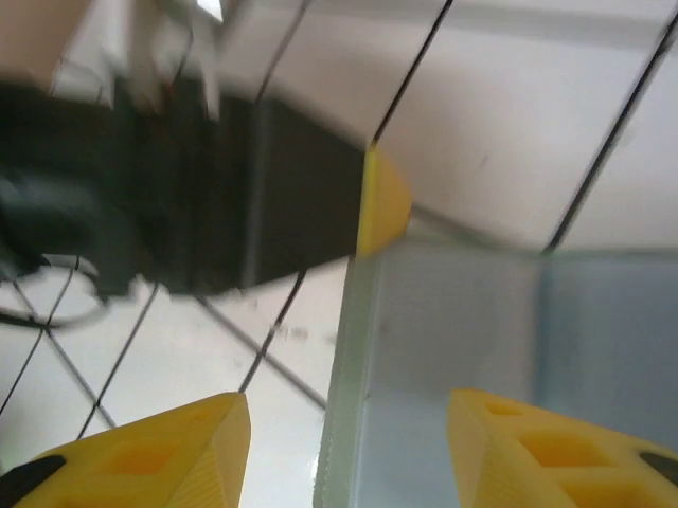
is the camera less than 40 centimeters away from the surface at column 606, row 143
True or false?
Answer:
True
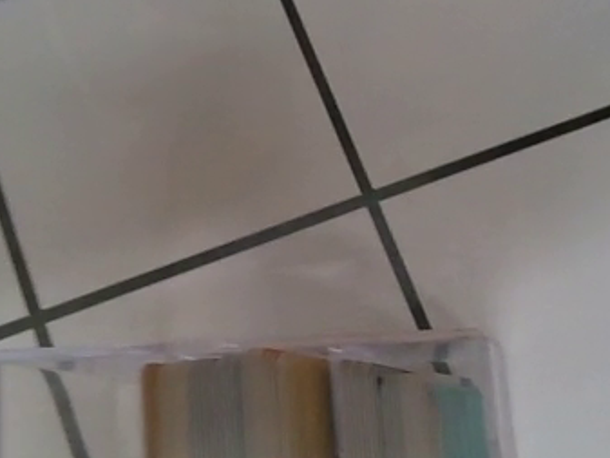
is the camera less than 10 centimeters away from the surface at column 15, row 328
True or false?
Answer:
False
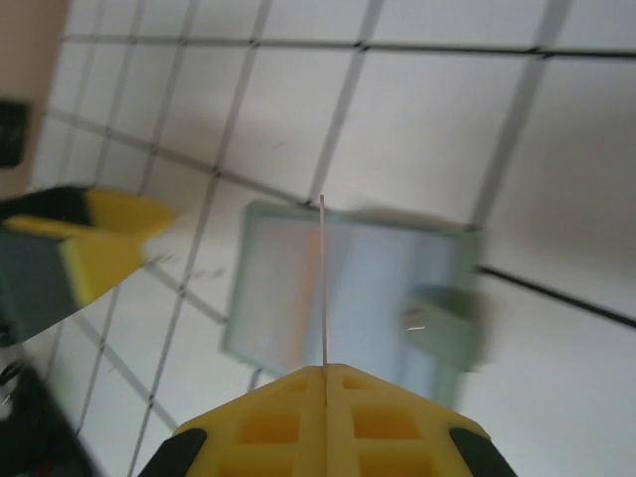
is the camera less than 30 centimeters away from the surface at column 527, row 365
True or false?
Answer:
True
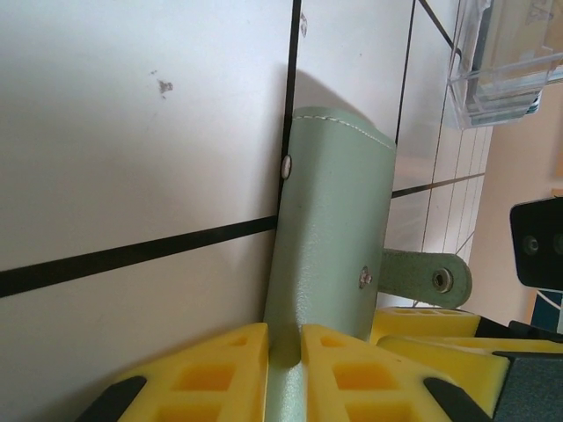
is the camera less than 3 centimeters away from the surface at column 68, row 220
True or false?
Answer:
False
